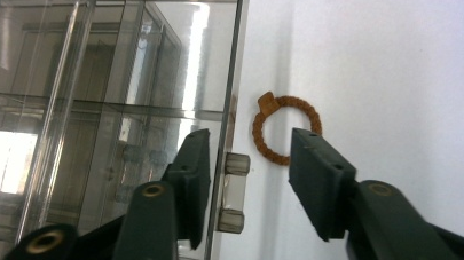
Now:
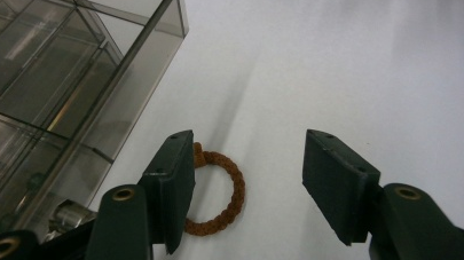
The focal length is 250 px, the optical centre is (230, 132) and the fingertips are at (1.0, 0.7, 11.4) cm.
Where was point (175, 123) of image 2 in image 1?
[240, 80]
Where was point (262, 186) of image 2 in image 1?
[333, 113]
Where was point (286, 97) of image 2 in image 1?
[333, 29]
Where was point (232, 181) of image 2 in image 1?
[307, 115]
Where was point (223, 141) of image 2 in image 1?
[288, 84]
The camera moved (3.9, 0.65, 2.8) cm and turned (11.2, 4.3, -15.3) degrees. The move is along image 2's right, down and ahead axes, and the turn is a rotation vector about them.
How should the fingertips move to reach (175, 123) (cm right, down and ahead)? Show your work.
In image 1: (240, 80)
Lens distortion: small
With the camera's turn undone = (240, 80) rotated by (-11.2, -4.3, 15.3) degrees = (228, 131)
Disparity in x = 228 - 175 = 53 px
Pixels from centre = 228 - 230 = -2 px
Depth = (focal length * move right - pixels from centre * move ahead) / disparity = (250 * 3.9 - (-2) * 2.8) / 53 = (975 - (-5.6)) / 53 = 980.6 / 53 = 18.5 cm
Right of the camera = (x - centre x) * depth / focal length = (175 - 230) * 18.5 / 250 = -4.1 cm
Down from the camera = (y - centre y) * depth / focal length = (123 - 132) * 18.5 / 250 = -0.7 cm
Offset = (right, down, depth) - fingertips = (-4.1, -0.7, 18.5) - (1.0, 0.7, 11.4) = (-5.1, -1.4, 7.1) cm
Between the fingers? no
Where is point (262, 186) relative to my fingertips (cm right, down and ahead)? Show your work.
In image 1: (333, 113)
Lens distortion: small
With the camera's turn undone = (333, 113) rotated by (-11.2, -4.3, 15.3) degrees = (308, 186)
Disparity in x = 308 - 262 = 46 px
Pixels from centre = 308 - 230 = 78 px
Depth = (focal length * move right - pixels from centre * move ahead) / disparity = (250 * 3.9 - 78 * 2.8) / 46 = (975 - 218.4) / 46 = 756.6 / 46 = 16.4 cm
Right of the camera = (x - centre x) * depth / focal length = (262 - 230) * 16.4 / 250 = 2.1 cm
Down from the camera = (y - centre y) * depth / focal length = (186 - 132) * 16.4 / 250 = 3.5 cm
Offset = (right, down, depth) - fingertips = (2.1, 3.5, 16.4) - (1.0, 0.7, 11.4) = (1.1, 2.8, 5.0) cm
Between the fingers? no
